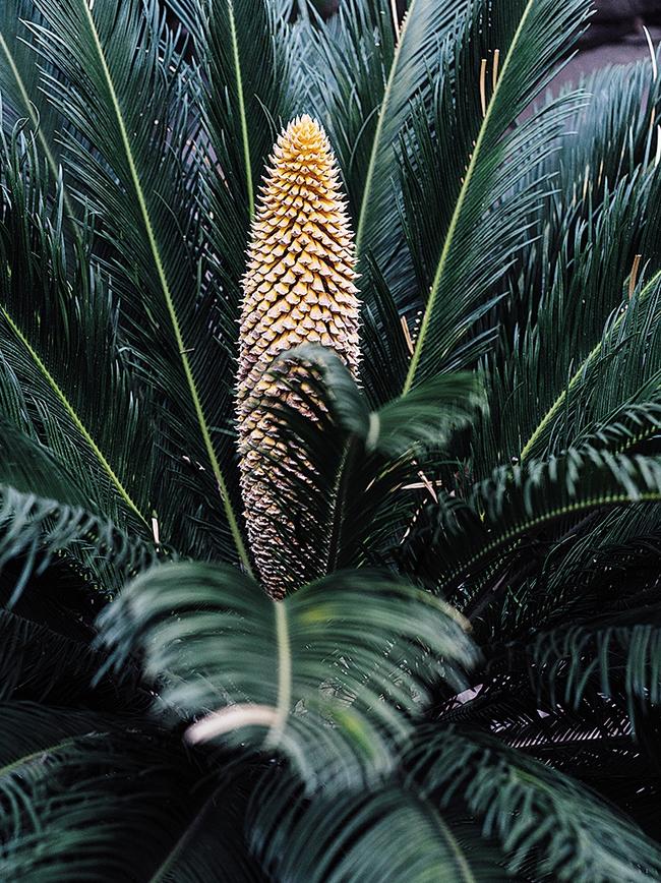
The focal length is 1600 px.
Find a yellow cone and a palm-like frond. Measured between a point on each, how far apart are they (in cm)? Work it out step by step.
Yellow cone: pixel (290, 311), depth ≈ 151.8 cm
Palm-like frond: pixel (291, 661), depth ≈ 100.3 cm
Offset in the image plane ≈ 26.1 cm
Depth offset = 151.8 − 100.3 = 51.5 cm
Straight-line distance = √(offset in the image plane² + depth offset²) = √(26.1² + 51.5²) = 57.7 cm
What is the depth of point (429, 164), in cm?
165.2
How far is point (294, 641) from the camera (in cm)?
103.5
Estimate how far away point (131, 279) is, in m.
1.70
